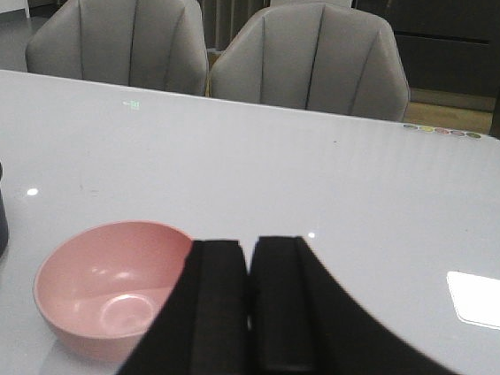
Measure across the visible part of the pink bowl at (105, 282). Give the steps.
Actual size: about 12.9 cm
Edges: (64, 344), (142, 221)
Size in pixels = sqrt((142 - 64)^2 + (344 - 221)^2) = 146 px
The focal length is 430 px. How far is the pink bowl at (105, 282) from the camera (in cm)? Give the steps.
Distance = focal length * actual size / size in pixels = 430 * 12.9 / 146 = 38.0 cm
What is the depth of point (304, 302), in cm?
8.5
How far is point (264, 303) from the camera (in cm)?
8.5
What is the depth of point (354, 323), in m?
0.07
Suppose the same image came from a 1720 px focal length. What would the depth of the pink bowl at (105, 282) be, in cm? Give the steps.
Distance = focal length * actual size / size in pixels = 1720 * 12.9 / 146 = 152.0 cm
